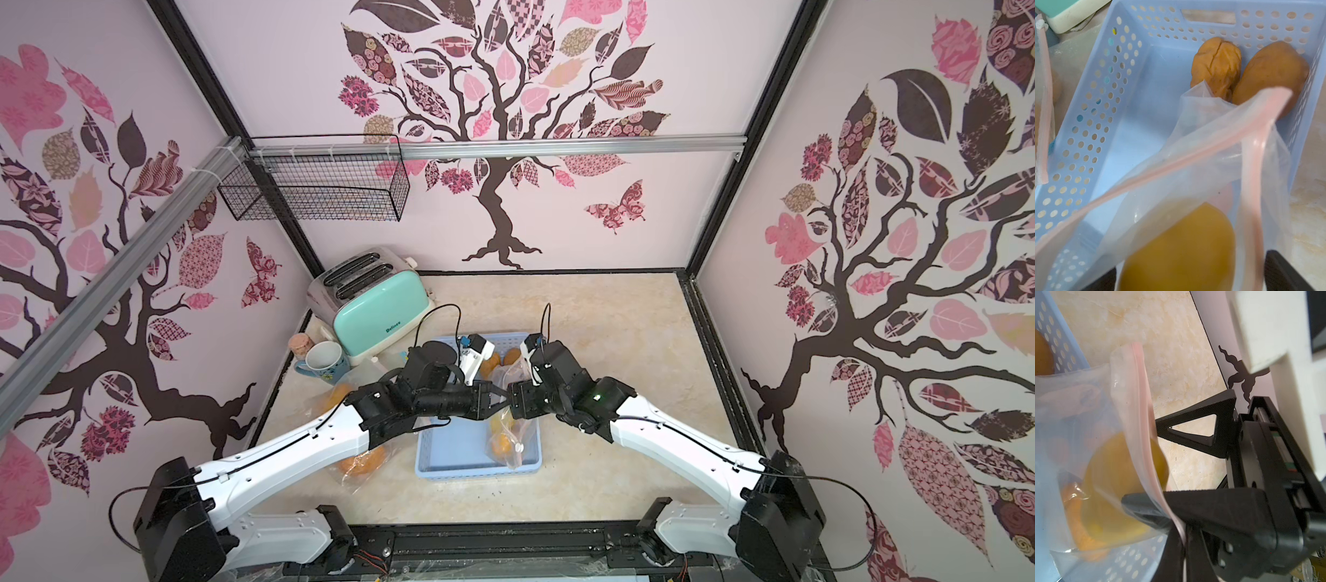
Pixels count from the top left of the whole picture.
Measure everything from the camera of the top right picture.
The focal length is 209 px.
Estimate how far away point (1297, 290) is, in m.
0.073
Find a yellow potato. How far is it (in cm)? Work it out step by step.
Pixel: (1175, 273)
Edges: (1122, 271), (1234, 271)
Size in pixels = 1234 - 1122 = 112 px
Physical size ≈ 5.3 cm
Depth = focal length * physical size / size in pixels = 209 * 5.3 / 112 = 9.9 cm
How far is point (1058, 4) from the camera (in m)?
0.366
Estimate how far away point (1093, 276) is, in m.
0.079
